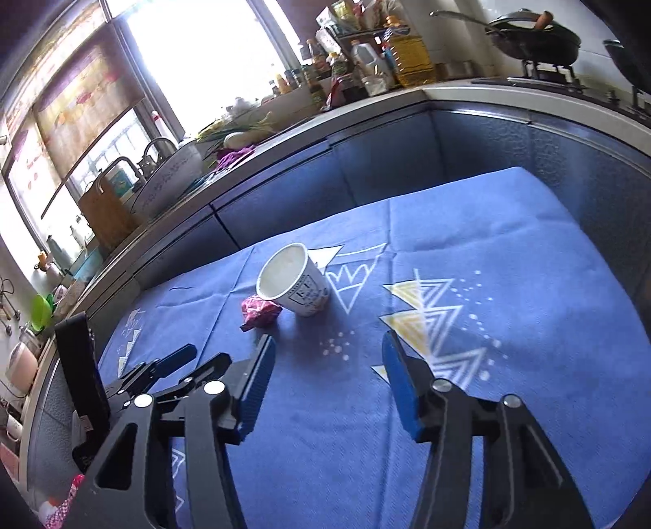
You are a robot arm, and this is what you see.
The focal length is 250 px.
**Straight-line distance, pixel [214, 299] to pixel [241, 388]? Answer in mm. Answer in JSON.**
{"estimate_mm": 354}

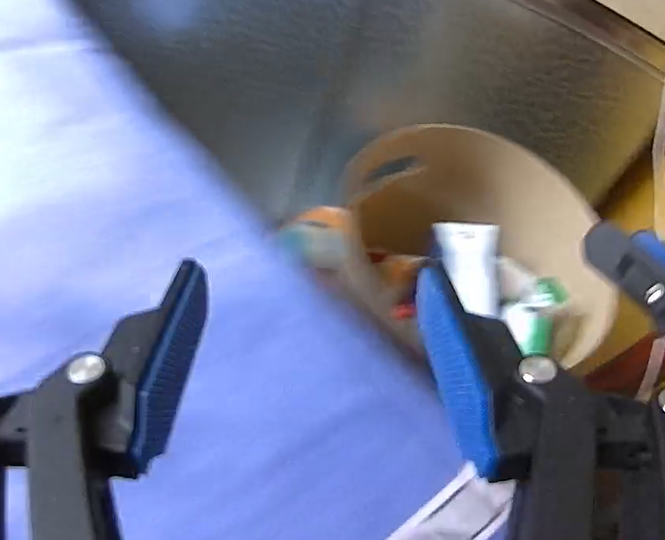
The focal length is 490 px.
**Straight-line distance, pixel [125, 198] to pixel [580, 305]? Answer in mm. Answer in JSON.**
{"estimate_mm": 326}

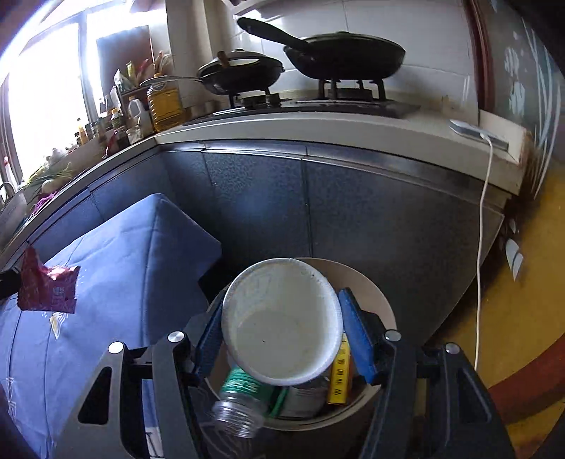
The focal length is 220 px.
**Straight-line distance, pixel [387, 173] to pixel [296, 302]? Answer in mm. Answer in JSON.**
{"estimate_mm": 270}

